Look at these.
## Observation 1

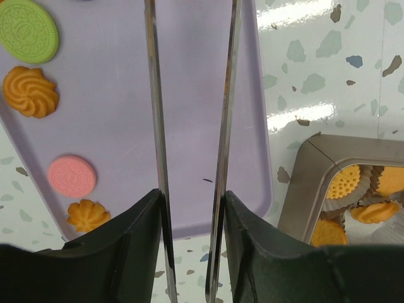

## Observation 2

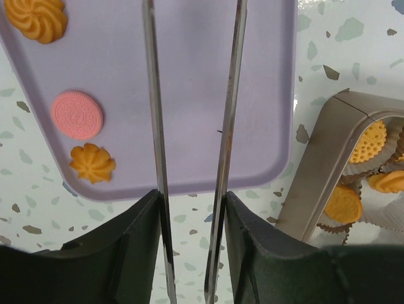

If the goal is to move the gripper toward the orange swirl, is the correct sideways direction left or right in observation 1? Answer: left
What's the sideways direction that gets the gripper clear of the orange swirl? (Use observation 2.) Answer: right
